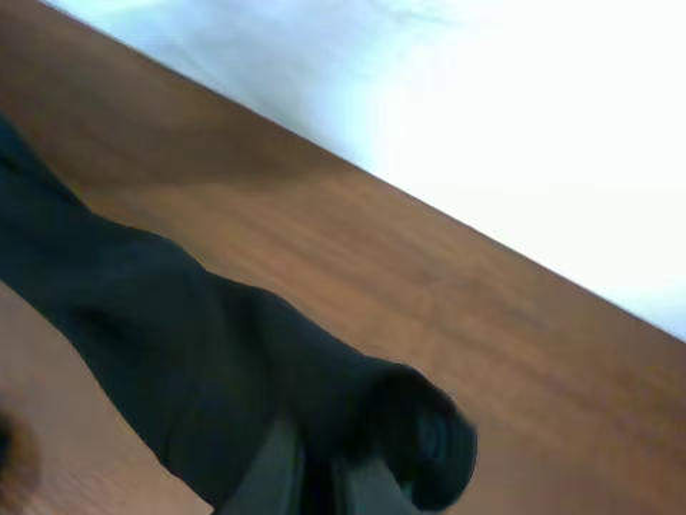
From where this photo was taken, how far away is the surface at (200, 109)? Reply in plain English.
Estimated at 47.7 cm.

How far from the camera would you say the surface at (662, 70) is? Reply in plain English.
About 24.7 cm.

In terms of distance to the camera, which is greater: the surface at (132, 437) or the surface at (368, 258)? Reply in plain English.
It would be the surface at (368, 258).

